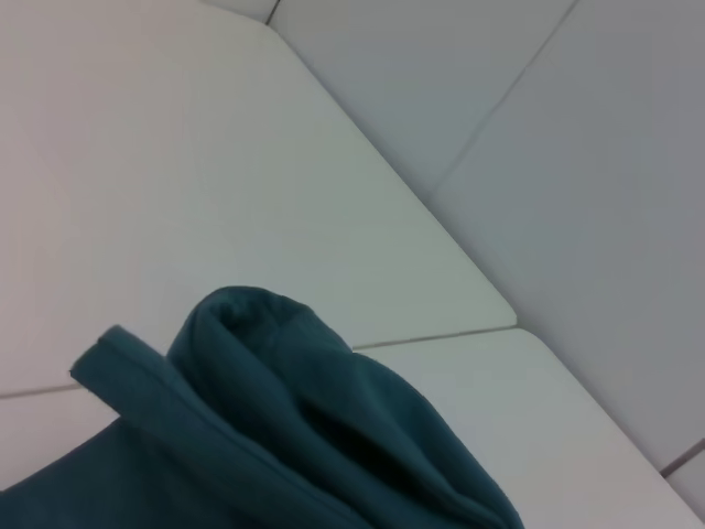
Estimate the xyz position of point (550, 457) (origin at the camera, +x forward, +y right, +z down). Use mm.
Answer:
(553, 167, 155)

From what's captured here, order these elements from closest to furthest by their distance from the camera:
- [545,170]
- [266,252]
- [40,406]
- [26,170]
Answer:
[40,406] < [26,170] < [266,252] < [545,170]

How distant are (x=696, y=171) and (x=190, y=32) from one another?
57.2 centimetres

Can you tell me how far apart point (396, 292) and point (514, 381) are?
0.443 ft

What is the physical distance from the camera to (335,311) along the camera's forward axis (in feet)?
1.78

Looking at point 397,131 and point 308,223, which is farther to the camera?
point 397,131

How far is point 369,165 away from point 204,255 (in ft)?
1.17

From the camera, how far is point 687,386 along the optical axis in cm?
62.6

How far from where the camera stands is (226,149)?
64.6cm

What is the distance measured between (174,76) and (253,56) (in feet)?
0.62

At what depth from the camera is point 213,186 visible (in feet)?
1.91

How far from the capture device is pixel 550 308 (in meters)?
0.72

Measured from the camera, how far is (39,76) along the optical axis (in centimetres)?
56.4

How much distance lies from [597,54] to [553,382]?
0.33 metres

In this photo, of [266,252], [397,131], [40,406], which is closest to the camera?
[40,406]

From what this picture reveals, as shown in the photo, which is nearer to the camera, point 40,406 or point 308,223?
point 40,406

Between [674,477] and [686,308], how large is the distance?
0.16m

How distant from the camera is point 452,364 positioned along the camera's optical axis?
0.58 metres

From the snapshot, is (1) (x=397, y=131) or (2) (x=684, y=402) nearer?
(2) (x=684, y=402)

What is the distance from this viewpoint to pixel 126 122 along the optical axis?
583mm

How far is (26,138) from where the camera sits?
0.49 metres

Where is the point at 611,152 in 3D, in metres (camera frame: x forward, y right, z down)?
(0.670, 0.264, -0.115)

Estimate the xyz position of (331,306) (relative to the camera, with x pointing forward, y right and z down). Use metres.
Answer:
(0.543, -0.012, 0.031)
